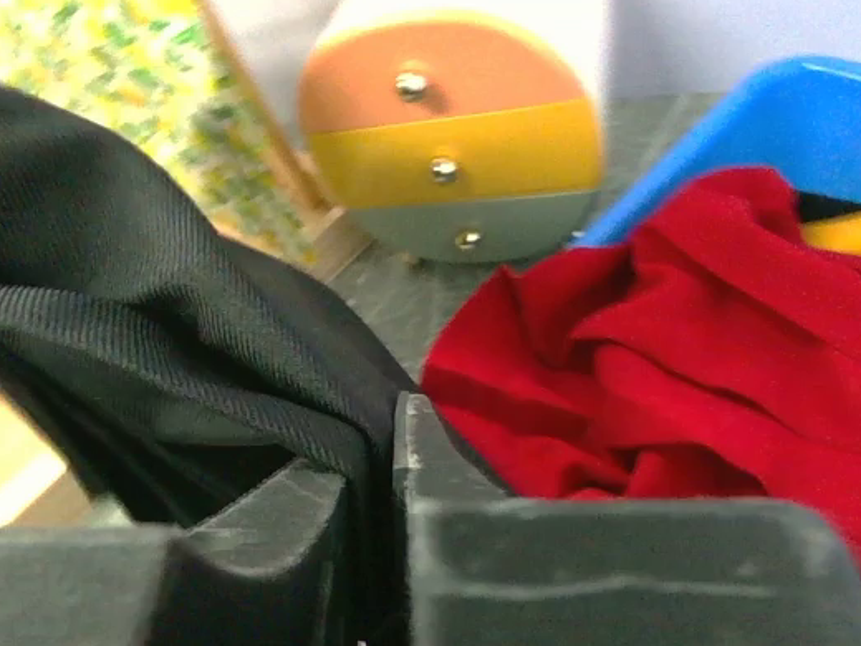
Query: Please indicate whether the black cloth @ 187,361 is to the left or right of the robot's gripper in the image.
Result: left
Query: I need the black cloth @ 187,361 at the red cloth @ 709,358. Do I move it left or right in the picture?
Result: right
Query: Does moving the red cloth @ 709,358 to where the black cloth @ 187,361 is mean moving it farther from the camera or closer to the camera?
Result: closer
